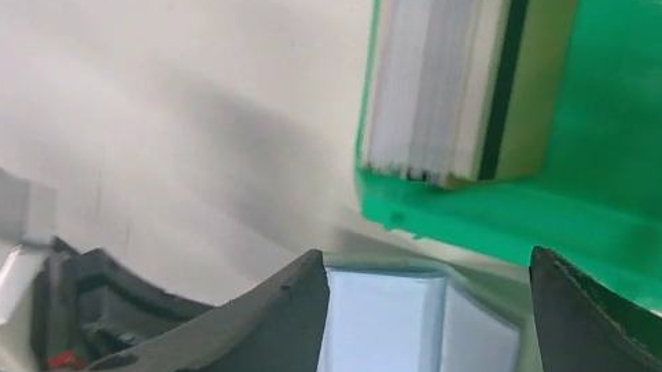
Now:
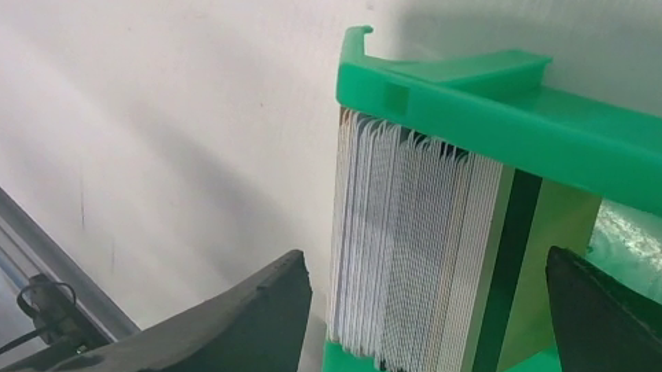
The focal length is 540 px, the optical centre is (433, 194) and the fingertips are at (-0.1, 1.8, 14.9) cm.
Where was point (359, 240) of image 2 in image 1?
[395, 67]
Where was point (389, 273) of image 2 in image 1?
[417, 89]
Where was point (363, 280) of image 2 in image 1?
[397, 99]
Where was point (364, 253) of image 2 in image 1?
[399, 76]
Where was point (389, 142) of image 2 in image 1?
out of view
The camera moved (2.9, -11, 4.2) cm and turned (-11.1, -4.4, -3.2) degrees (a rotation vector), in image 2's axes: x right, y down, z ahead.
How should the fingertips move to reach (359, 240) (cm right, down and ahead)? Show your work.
Match in image 1: (395, 67)
Lens distortion: small
Without the rotation = (395, 67) rotated by (11.1, 4.4, 3.2) degrees = (446, -51)
Shift in y = -51 − 240 = -291 px
Pixels from centre = -51 − 194 = -245 px
Depth = (focal length × move down − pixels from centre × move ahead) / shift = (540 × (-11) − (-245) × 4.2) / (-291) = (-5940 − (-1029)) / (-291) = -4911 / (-291) = 16.9 cm
Right of the camera = (x − centre x) × depth / focal length = (359 − 433) × 16.9 / 540 = -2.3 cm
Down from the camera = (y − centre y) × depth / focal length = (240 − 194) × 16.9 / 540 = 1.4 cm
Offset = (right, down, depth) − fingertips = (-2.3, 1.4, 16.9) − (-0.1, 1.8, 14.9) = (-2.2, -0.4, 2.0) cm
Between the fingers? maybe
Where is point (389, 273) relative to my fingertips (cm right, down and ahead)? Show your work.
Match in image 1: (417, 89)
Lens distortion: small
Without the rotation = (417, 89) rotated by (11.1, 4.4, 3.2) degrees = (468, -25)
Shift in y = -25 − 273 = -298 px
Pixels from centre = -25 − 194 = -219 px
Depth = (focal length × move down − pixels from centre × move ahead) / shift = (540 × (-11) − (-219) × 4.2) / (-298) = (-5940 − (-919.8)) / (-298) = -5020.2 / (-298) = 16.8 cm
Right of the camera = (x − centre x) × depth / focal length = (389 − 433) × 16.8 / 540 = -1.4 cm
Down from the camera = (y − centre y) × depth / focal length = (273 − 194) × 16.8 / 540 = 2.5 cm
Offset = (right, down, depth) − fingertips = (-1.4, 2.5, 16.8) − (-0.1, 1.8, 14.9) = (-1.3, 0.7, 1.9) cm
Between the fingers? no
